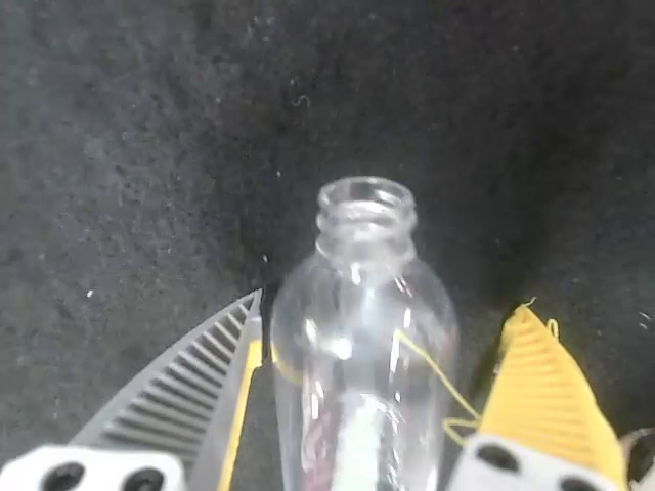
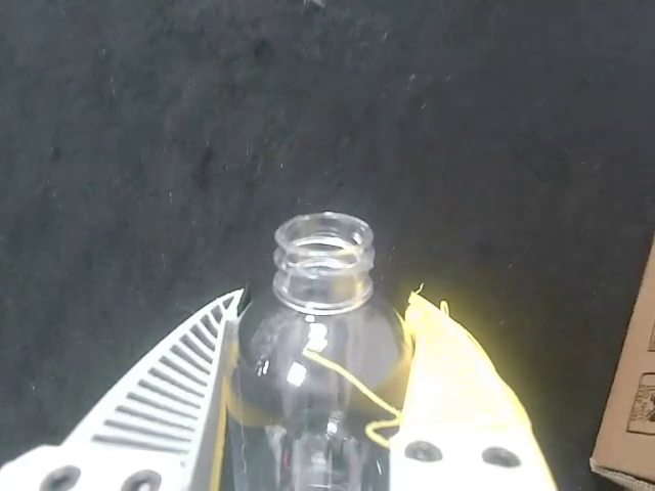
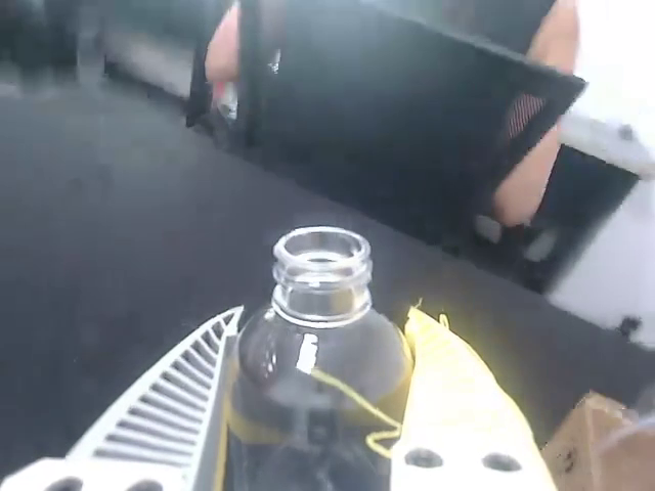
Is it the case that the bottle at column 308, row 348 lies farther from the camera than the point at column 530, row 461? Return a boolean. True
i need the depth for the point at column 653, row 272 127.2 cm
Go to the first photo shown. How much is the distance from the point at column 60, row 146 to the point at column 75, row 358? 6.1 cm
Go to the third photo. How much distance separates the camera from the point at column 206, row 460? 8.2 cm
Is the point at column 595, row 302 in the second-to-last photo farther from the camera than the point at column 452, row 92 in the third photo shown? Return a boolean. False
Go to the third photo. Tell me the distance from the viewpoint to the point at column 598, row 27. 147.6 cm
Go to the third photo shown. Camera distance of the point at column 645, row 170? 124.9 cm
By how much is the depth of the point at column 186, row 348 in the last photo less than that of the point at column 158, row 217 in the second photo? 7.9 cm
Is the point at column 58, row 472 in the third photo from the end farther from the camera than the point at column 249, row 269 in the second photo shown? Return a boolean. False
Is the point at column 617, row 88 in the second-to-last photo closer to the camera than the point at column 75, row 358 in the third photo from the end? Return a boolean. False
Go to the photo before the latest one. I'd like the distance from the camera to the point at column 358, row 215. 19.1 cm
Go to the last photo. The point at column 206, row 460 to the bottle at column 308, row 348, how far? 3.0 cm
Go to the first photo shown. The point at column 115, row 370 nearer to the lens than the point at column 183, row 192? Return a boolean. False
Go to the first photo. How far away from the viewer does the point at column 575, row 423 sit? 8.5 cm
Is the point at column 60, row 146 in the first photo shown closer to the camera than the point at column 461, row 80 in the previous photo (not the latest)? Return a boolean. True
